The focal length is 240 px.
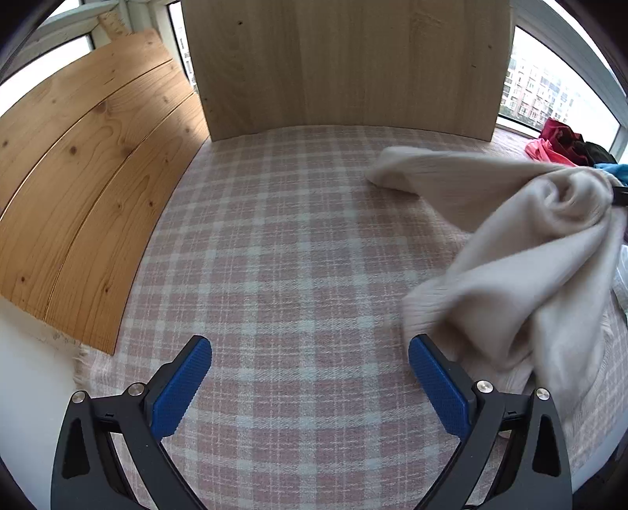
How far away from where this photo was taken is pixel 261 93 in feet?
0.995

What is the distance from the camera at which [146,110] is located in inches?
9.47

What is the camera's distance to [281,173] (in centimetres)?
31.4

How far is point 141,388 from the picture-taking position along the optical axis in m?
0.062

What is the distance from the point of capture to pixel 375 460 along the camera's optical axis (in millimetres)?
141

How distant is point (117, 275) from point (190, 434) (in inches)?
7.51

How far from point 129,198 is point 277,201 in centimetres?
19.5

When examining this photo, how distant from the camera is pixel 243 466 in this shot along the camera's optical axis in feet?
0.468

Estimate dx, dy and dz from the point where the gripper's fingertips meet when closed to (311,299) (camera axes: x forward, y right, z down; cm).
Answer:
(8.8, 0.0, -0.4)

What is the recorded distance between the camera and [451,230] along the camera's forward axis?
0.811ft

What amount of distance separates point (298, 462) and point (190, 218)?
0.981 ft

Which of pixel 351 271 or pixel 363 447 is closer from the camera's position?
pixel 363 447

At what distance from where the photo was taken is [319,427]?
0.160m

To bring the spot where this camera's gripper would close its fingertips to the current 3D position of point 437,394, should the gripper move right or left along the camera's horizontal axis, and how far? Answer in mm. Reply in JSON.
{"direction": "right", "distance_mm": 50}

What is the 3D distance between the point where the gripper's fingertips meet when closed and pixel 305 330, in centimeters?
7.6

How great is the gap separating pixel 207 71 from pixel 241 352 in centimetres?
39.5

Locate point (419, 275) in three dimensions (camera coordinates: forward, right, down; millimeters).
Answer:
(221, 107, 10)

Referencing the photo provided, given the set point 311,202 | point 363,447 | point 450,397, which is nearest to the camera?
point 450,397

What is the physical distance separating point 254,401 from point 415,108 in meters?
0.465

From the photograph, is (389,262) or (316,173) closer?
(389,262)

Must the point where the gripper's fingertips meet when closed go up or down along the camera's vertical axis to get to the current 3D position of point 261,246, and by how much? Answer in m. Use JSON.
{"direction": "up", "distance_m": 0.055}

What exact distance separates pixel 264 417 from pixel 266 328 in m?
0.079

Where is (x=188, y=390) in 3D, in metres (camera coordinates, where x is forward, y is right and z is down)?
(0.081, -0.051, 0.052)

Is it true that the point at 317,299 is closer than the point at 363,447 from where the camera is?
No

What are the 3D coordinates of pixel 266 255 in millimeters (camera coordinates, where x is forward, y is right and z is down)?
(246, -46, -11)

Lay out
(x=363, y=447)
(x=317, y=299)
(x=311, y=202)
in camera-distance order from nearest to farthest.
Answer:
(x=363, y=447)
(x=317, y=299)
(x=311, y=202)

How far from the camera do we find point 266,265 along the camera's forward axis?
240 mm
